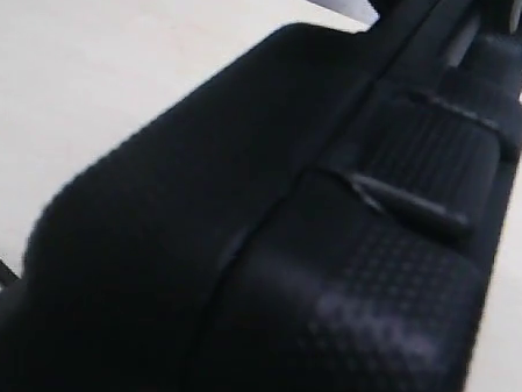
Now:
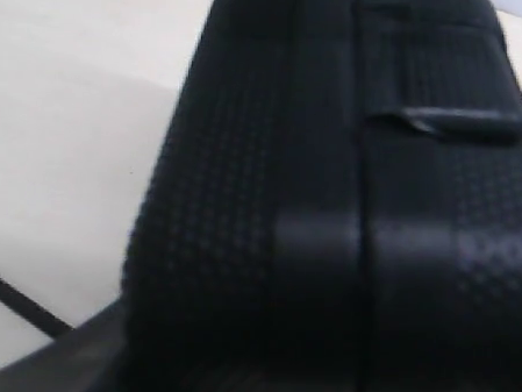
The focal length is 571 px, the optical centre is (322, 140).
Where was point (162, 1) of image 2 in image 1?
[219, 56]
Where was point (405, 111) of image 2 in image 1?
moved
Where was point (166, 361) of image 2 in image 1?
on the gripper
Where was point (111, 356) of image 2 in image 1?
on the gripper
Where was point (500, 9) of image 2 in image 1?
out of view
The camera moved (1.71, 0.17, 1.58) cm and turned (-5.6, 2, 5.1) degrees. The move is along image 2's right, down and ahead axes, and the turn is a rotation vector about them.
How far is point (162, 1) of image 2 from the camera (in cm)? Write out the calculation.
Same point in image 1: (219, 56)
Lens distortion: small
Without the rotation = (219, 56) rotated by (5.6, -2, -5.1) degrees = (186, 8)
Shift in x = 186 - 162 = 24 px
Pixels from centre = 186 - 322 = -136 px
Depth = (focal length * move right - pixels from centre * move ahead) / shift = (571 * 1.71 - (-136) * 1.58) / 24 = (976.41 - (-214.88)) / 24 = 1191.29 / 24 = 49.6 cm
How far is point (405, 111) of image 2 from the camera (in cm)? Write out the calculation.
Same point in image 1: it moved, so can't triangulate
Estimated depth: about 7.0 cm
